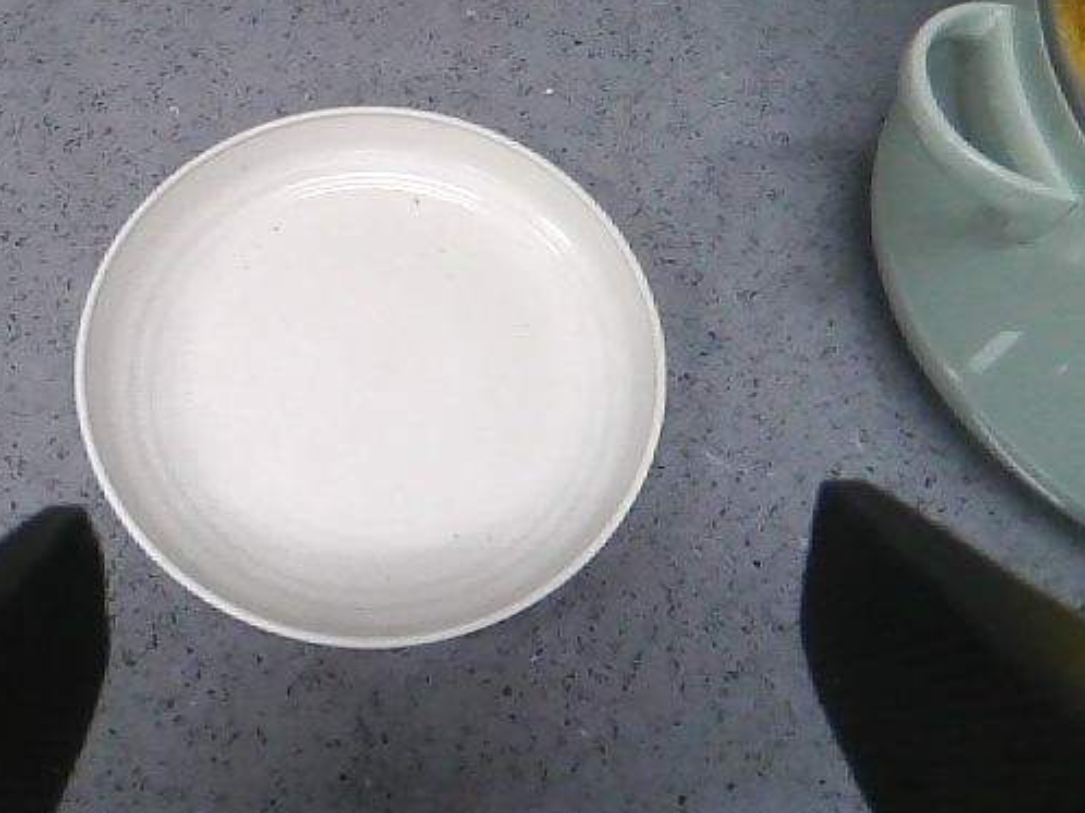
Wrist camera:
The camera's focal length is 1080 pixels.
The breadth of the white plate seen at (373, 356) is about 7.5 inches.
Seen from the camera, the white plate seen at (373, 356) lies at a depth of 14.7 inches.
